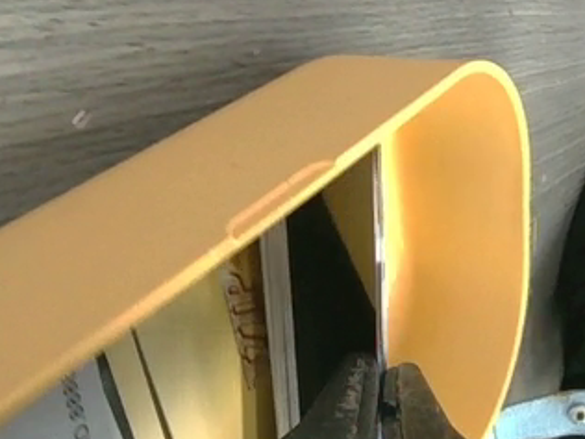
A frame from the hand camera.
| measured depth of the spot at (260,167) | 12.3 centimetres. |
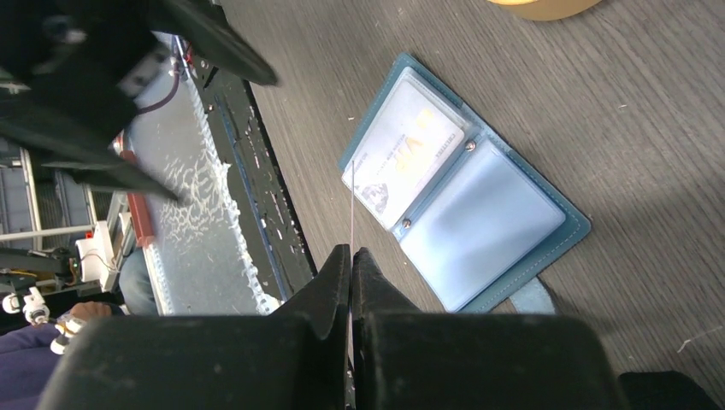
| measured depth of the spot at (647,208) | 16.6 centimetres. |
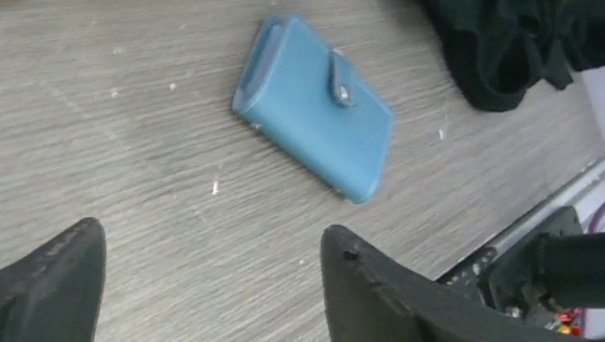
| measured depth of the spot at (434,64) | 45.5 centimetres. |
